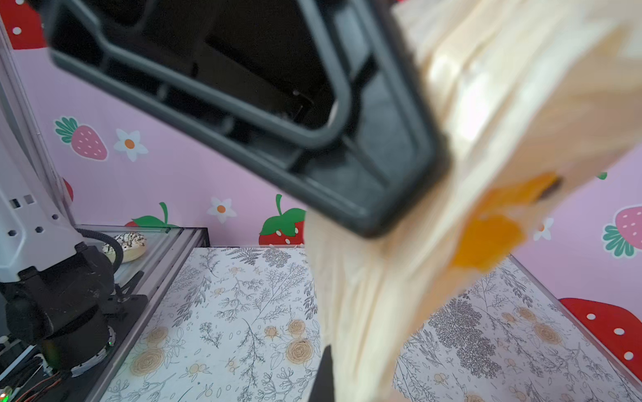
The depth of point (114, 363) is 15.1 inches.
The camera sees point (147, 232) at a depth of 25.9 inches.
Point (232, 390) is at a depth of 14.0 inches.
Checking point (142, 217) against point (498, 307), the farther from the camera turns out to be point (142, 217).
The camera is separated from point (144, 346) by 16.1 inches.
